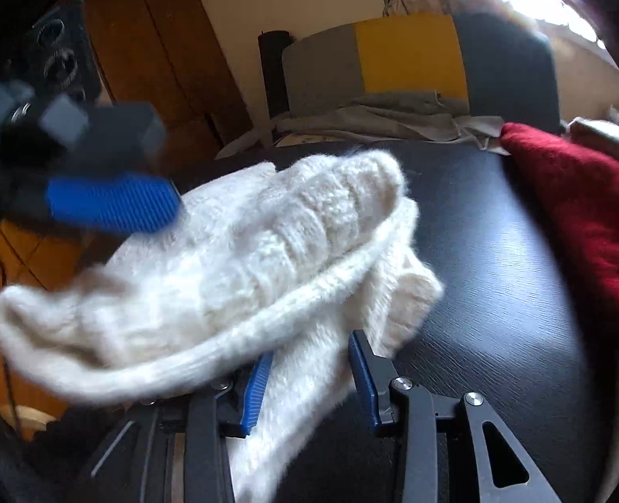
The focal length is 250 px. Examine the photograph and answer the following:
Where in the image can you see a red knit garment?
[569, 200]

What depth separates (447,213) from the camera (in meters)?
0.220

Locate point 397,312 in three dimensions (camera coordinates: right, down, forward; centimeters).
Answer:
(4.7, 3.2, 12.3)

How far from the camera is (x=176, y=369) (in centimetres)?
6.4

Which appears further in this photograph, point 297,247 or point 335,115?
point 335,115

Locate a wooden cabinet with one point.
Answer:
(150, 52)

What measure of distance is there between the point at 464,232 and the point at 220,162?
625 millimetres

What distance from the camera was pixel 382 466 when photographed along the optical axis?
88 mm

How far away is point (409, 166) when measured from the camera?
31.2cm

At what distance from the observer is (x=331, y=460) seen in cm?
9.8

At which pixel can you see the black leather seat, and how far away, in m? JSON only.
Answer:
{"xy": [489, 271], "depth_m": 0.157}

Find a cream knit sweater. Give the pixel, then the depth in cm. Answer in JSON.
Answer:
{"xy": [270, 239], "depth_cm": 9.7}

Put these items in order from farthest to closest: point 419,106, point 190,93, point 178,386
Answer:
point 190,93 → point 419,106 → point 178,386

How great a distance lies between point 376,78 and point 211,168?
677 millimetres

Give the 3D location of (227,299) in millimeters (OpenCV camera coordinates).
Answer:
(-31, 18, 88)

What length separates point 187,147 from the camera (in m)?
1.112

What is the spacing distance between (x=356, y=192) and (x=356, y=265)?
0.031 meters

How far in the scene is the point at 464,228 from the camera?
0.652 feet

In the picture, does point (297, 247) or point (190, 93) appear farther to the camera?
point (190, 93)

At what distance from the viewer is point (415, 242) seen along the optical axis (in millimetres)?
204

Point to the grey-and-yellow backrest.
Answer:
(409, 52)

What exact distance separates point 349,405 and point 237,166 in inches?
21.16
